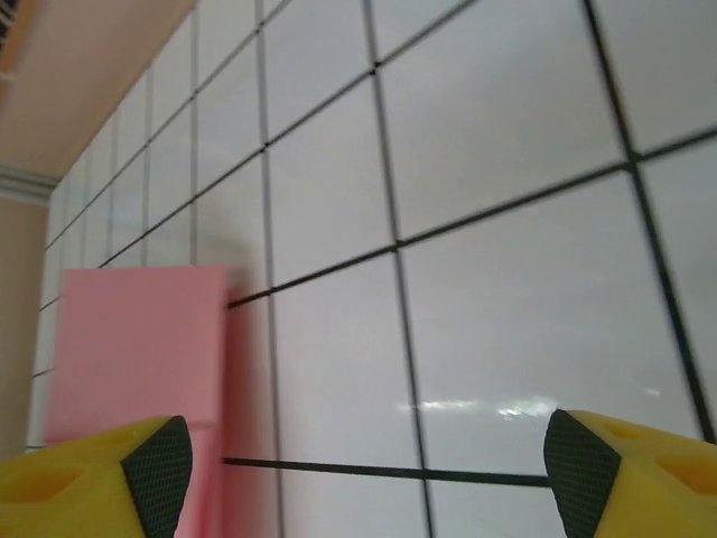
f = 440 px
farther one between pixel (81, 325) and pixel (673, 42)	pixel (81, 325)
pixel (81, 325) to pixel (120, 327) dist (centimetres)	2.4
pixel (441, 287) depth from viewpoint (centimetres)	18.9
pixel (481, 173) camera distance (centimetres)	18.3
pixel (371, 280) depth beyond pixel (431, 501) (centimetres)	3.8
Distance (pixel (673, 42), pixel (371, 280)) (centimetres)	14.4
point-to-point distance pixel (441, 287)–pixel (431, 501) (centimetres)	8.8
